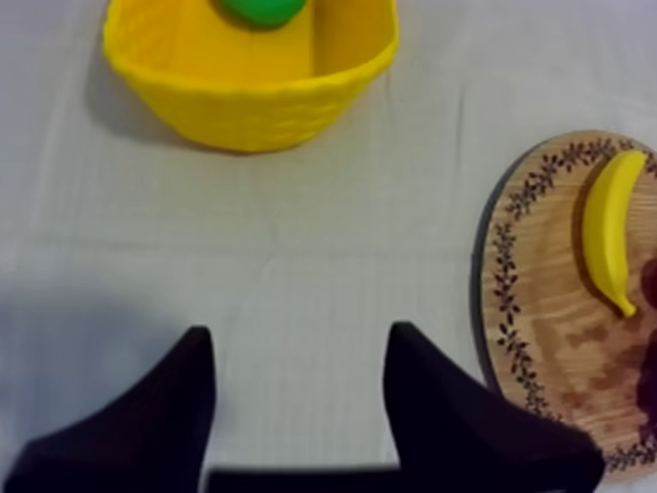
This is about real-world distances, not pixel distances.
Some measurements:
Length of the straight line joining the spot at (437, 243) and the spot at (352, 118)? 4.9 in
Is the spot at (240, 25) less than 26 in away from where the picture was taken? yes
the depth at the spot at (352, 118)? 16.5 in
